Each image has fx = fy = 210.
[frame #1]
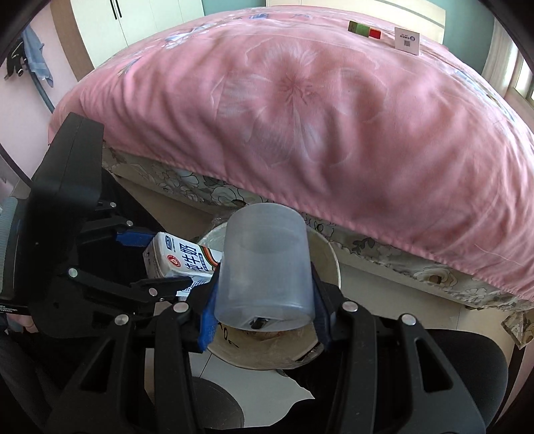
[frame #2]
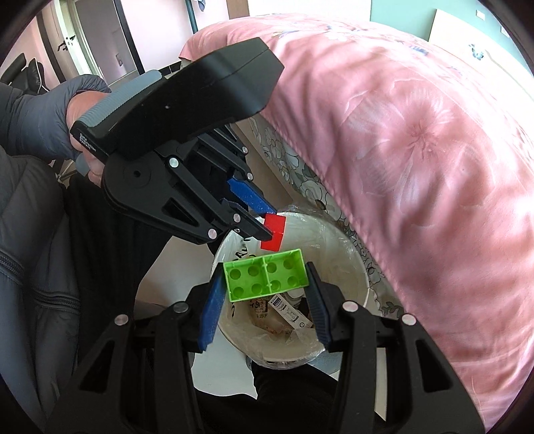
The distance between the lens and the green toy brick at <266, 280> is 104 mm.
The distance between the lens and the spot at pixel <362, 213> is 201 mm.
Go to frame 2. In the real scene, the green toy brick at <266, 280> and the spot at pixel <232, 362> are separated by 547 mm, point to point.
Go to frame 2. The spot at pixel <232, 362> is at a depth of 481 mm.
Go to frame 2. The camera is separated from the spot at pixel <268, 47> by 232 mm.
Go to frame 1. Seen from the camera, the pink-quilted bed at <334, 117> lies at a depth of 143 mm.
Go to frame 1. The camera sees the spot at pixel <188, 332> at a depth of 64 mm.
